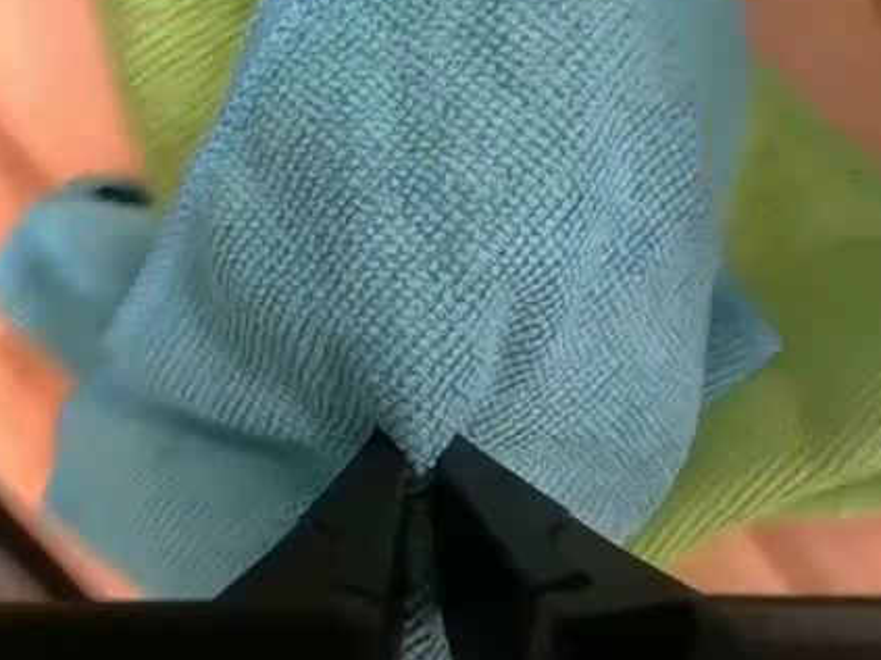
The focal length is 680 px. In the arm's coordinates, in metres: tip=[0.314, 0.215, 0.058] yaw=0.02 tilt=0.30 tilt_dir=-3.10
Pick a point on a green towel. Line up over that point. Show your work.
Green towel: pixel (857, 429)
Where the gripper would land: (476, 338)
Error right in the picture: about 0.075 m
Error up in the picture: about -0.003 m
Picture right, in the arm's axes = (cos(yaw), sin(yaw)) = (cos(0.02), sin(0.02)) = (1.000, 0.020)
Picture up, in the arm's axes = (-sin(yaw), cos(yaw)) = (-0.020, 1.000)
Move = error right * picture right + error up * picture up = 0.075 * (1.000, 0.020) + (-0.003) * (-0.020, 1.000) = (0.075, -0.002) m
Goal = tip + move = (0.314, 0.215) + (0.075, -0.002) = (0.389, 0.213) m
Distance to move = sqrt(0.075^2 + (-0.002)^2) = 0.075 m
Lined up already (within 0.02 m)? 0.075 >= 0.02, so no
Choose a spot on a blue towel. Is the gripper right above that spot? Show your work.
Blue towel: pixel (421, 269)
Where the gripper would land: (476, 338)
Error right in the picture: about -0.002 m
Error up in the picture: about 0.029 m
Picture right, in the arm's axes = (cos(yaw), sin(yaw)) = (cos(0.02), sin(0.02)) = (1.000, 0.020)
Picture up, in the arm's axes = (-sin(yaw), cos(yaw)) = (-0.020, 1.000)
Move = error right * picture right + error up * picture up = -0.002 * (1.000, 0.020) + 0.029 * (-0.020, 1.000) = (-0.003, 0.029) m
Goal = tip + move = (0.314, 0.215) + (-0.003, 0.029) = (0.311, 0.244) m
Distance to move = sqrt((-0.003)^2 + 0.029^2) = 0.029 m
Lined up (within 0.02 m)? 0.029 >= 0.02, so no
